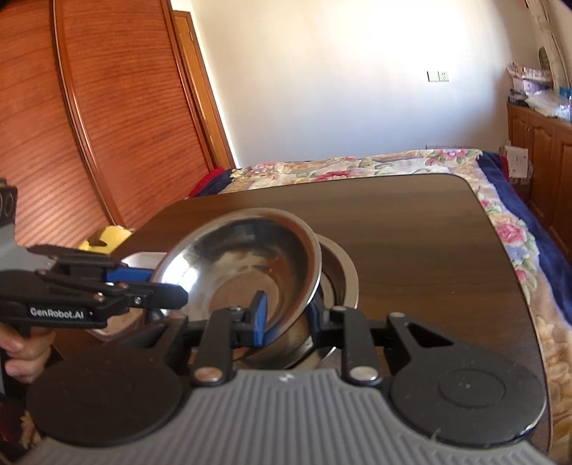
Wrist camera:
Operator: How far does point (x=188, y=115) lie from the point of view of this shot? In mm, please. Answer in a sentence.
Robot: Point (x=188, y=115) appears at a camera distance of 1276mm.
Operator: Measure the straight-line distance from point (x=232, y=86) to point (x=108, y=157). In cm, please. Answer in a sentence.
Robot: The direct distance between point (x=232, y=86) and point (x=108, y=157) works out to 163cm.
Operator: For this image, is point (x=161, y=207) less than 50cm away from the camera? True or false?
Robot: false
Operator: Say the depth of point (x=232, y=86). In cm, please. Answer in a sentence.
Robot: The estimated depth of point (x=232, y=86) from the camera is 210cm.
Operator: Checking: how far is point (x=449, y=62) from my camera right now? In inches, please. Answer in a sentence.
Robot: Relative to the camera, point (x=449, y=62) sits at a depth of 54in.
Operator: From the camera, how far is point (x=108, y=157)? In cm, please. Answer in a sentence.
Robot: Point (x=108, y=157) has a depth from the camera of 86cm.
